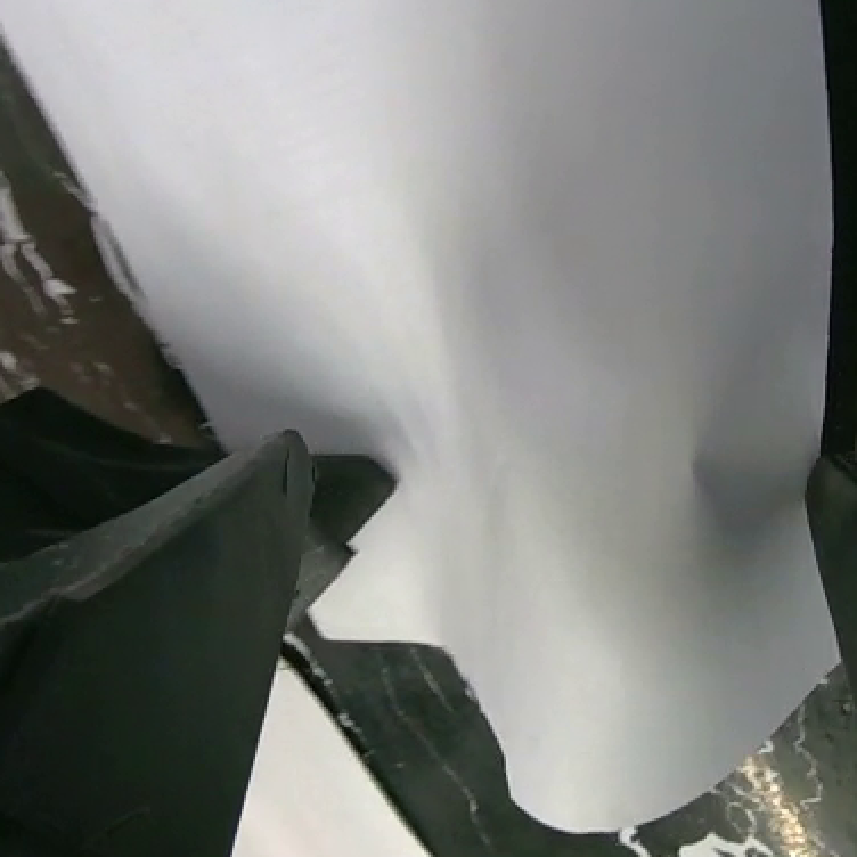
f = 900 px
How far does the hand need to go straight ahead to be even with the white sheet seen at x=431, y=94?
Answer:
2.8 inches.
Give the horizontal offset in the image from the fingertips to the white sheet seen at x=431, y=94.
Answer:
Left by 0.9 inches.
